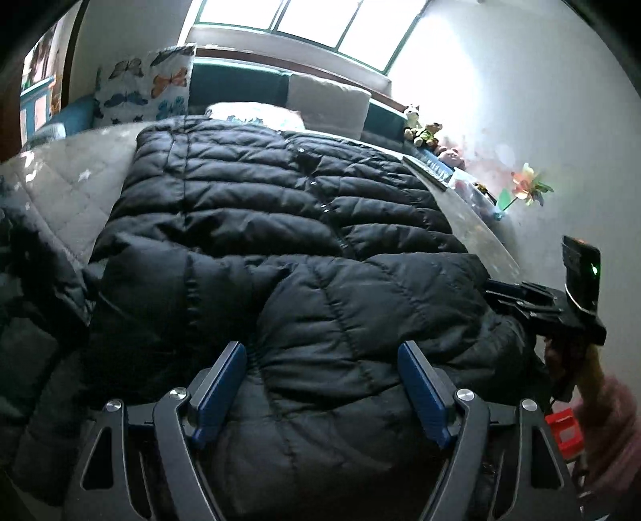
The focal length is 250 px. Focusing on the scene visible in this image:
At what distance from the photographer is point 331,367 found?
11.5cm

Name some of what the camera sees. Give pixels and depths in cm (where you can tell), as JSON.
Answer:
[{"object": "pillows", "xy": [148, 88]}, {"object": "black puffer coat", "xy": [281, 249], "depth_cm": 18.3}]

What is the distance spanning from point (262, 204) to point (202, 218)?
0.06 meters

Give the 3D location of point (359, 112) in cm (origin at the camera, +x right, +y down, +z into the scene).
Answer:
(32.3, -134.5, 168.3)

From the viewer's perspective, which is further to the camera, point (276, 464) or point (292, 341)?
point (292, 341)

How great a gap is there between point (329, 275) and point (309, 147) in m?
0.27

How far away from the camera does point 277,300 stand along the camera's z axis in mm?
144

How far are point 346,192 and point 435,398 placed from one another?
10.77 inches

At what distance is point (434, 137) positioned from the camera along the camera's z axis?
1985mm

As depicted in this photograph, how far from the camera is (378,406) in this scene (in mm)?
103

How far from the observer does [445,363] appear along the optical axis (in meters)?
0.13

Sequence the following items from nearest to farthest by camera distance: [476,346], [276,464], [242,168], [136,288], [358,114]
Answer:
[276,464] → [136,288] → [476,346] → [242,168] → [358,114]

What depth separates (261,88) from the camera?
1335mm

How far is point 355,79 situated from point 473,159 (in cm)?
158.4

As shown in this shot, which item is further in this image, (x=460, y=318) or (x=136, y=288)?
(x=460, y=318)

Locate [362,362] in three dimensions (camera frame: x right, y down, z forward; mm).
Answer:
(22, 45, 120)

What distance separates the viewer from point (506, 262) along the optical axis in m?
0.51

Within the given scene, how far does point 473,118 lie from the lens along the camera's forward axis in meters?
1.59
